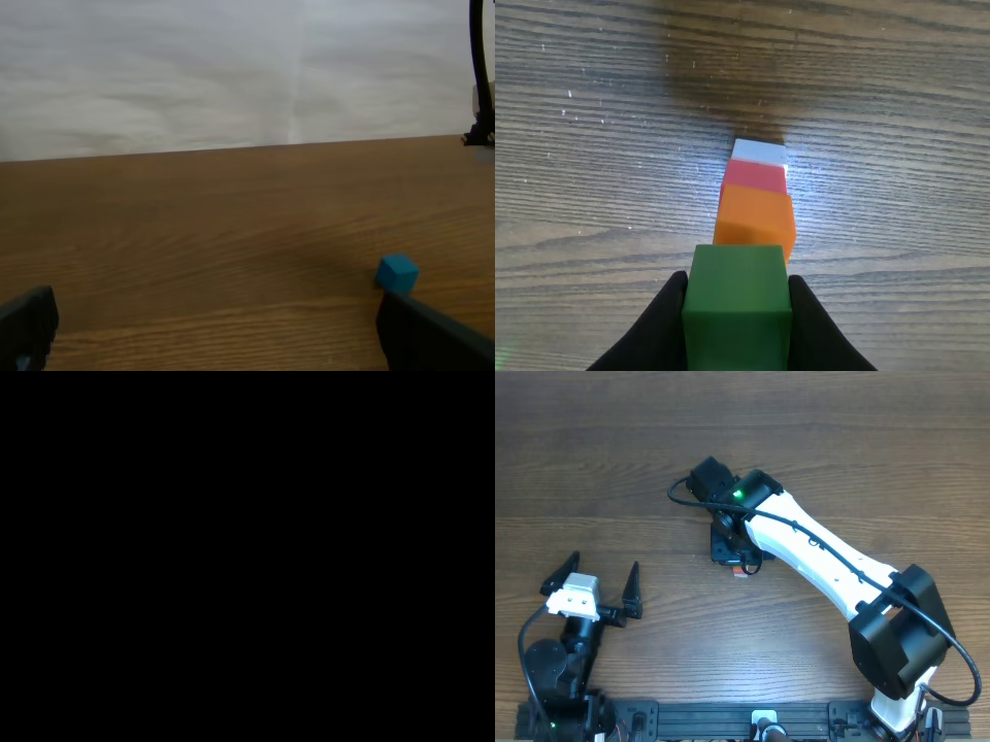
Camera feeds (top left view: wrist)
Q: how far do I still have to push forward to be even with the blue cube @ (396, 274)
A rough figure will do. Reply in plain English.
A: 19 cm along the approach axis.
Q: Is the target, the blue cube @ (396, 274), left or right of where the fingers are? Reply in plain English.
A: It's right for the blue cube @ (396, 274).
